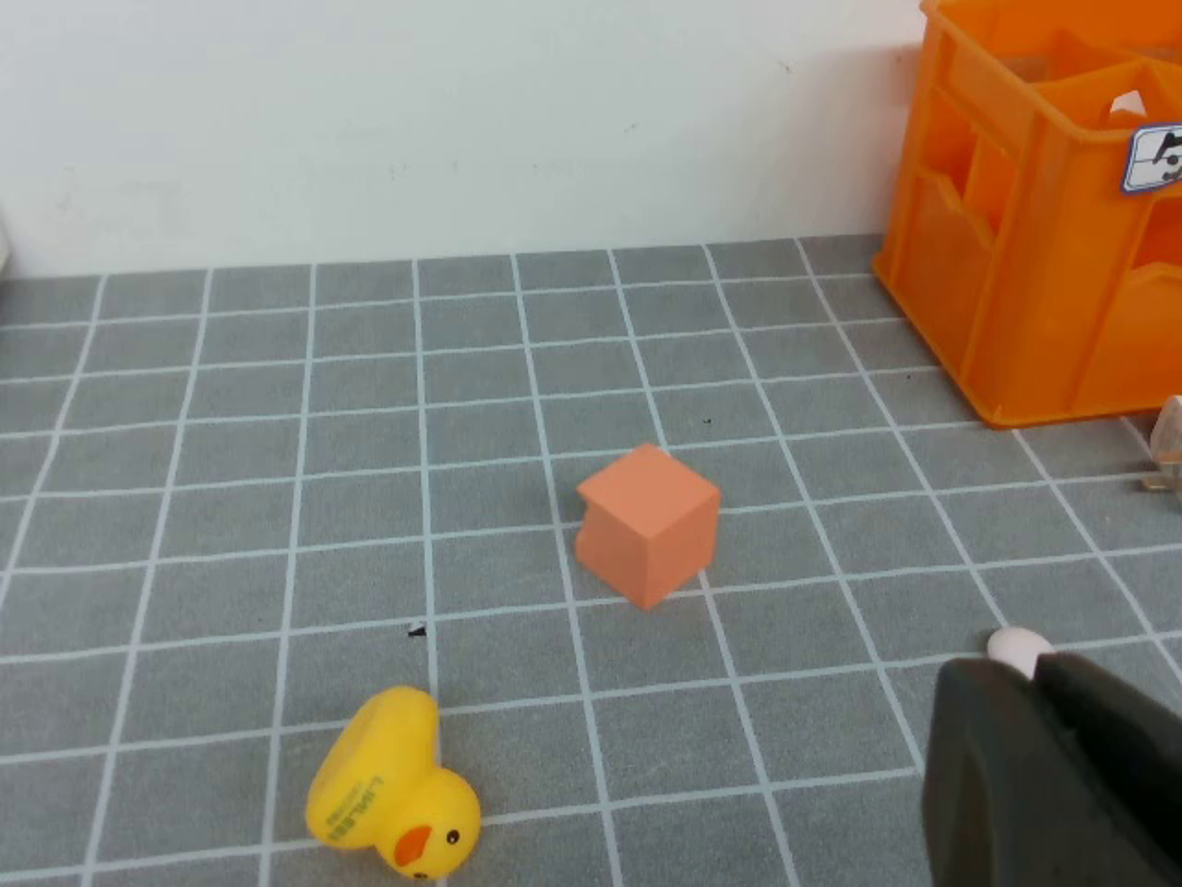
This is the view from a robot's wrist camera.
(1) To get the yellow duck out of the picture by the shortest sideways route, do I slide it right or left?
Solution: left
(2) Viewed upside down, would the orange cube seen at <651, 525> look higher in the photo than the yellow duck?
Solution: no
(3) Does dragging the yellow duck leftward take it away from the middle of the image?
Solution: yes
